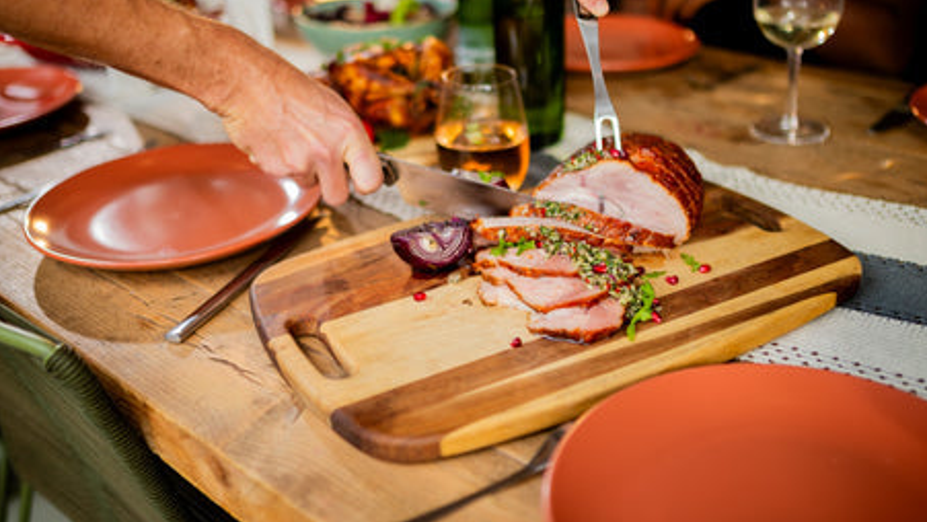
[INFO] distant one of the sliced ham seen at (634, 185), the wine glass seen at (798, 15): wine glass
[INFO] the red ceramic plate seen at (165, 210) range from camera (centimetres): 98.8
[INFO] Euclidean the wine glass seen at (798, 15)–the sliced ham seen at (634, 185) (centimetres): 29.8
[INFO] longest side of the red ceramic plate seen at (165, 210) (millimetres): 263
